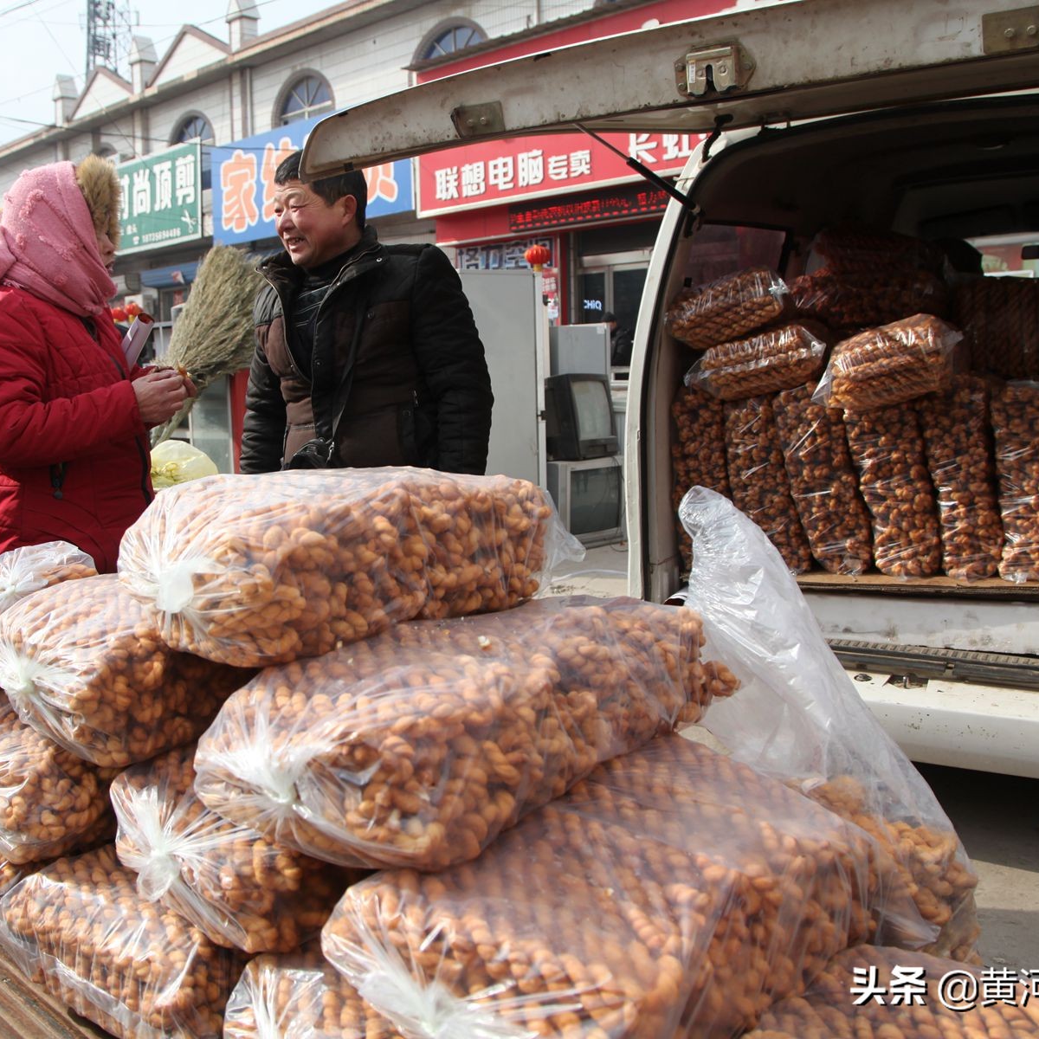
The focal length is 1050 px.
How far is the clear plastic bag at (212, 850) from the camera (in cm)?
133.5
